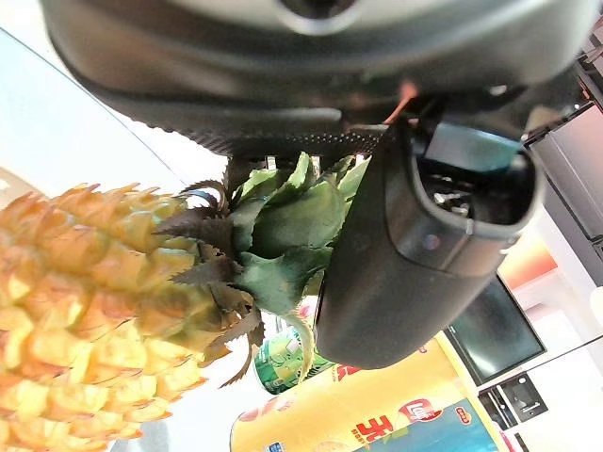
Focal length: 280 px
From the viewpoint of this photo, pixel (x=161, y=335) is 8.1 cm away.
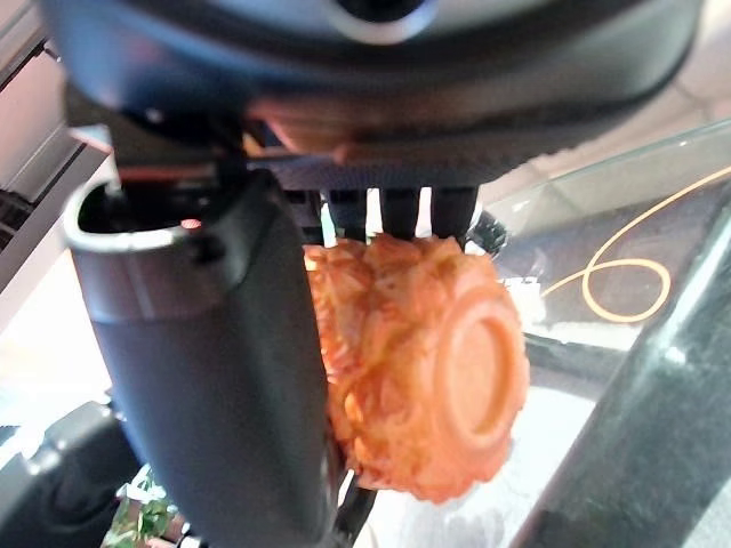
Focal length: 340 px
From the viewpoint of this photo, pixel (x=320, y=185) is 7.6 cm away.
